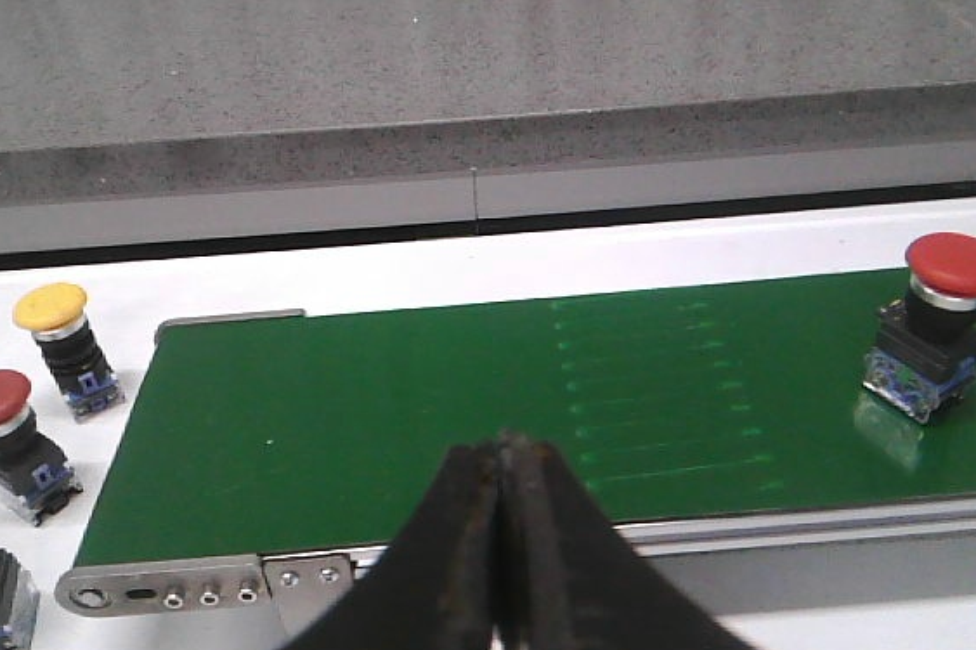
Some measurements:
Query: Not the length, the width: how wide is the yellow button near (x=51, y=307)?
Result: 3.5 cm
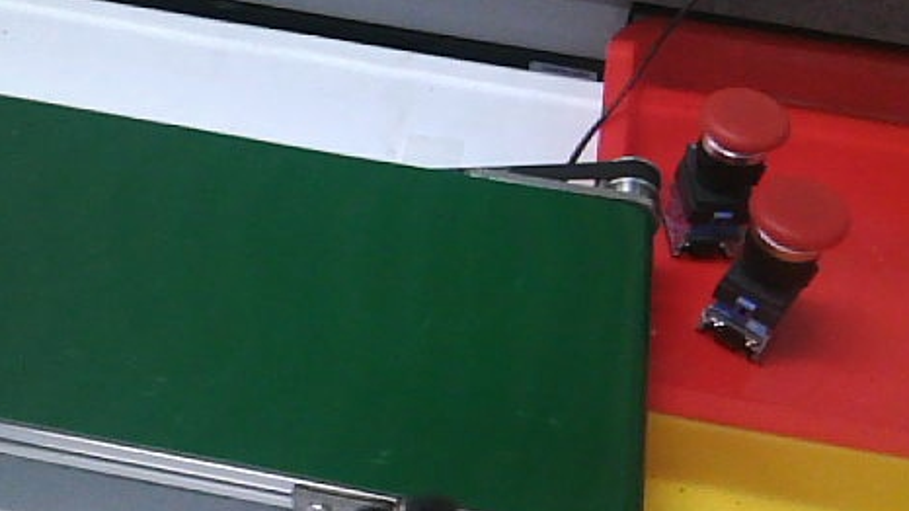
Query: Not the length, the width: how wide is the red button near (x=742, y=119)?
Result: 3.6 cm
